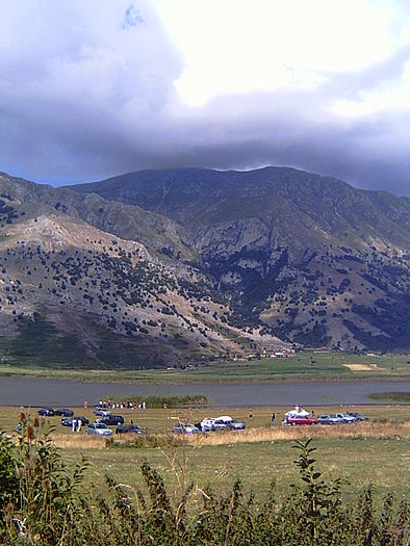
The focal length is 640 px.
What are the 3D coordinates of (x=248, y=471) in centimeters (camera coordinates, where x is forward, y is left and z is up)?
(2183, -146, -668)

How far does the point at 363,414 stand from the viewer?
71.8 meters

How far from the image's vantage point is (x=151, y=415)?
7291 cm

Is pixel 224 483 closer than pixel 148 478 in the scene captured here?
No

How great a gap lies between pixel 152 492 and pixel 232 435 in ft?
124

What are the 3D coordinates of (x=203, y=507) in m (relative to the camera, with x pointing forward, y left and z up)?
(5.93, 0.01, -2.13)

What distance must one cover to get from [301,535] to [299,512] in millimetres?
617

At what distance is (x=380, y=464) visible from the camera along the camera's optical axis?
24338 mm

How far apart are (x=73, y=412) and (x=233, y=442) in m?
38.4

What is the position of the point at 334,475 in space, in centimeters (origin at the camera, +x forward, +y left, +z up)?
(1970, -395, -618)

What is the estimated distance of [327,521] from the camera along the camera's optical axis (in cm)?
531

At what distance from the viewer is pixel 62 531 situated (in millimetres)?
5021

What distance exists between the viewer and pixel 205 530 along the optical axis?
16.6 ft

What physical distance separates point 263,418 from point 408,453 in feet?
129

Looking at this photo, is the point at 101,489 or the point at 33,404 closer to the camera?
the point at 101,489

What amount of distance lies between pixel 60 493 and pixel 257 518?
1.99 m

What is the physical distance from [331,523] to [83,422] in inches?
2214

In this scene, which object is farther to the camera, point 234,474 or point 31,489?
point 234,474

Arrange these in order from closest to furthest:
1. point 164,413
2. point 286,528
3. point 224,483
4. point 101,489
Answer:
point 286,528
point 101,489
point 224,483
point 164,413

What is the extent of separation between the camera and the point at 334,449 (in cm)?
3146

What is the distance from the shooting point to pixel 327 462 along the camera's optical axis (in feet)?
81.8

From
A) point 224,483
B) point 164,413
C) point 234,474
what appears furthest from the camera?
point 164,413

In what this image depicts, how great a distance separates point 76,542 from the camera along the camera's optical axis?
4.90 metres
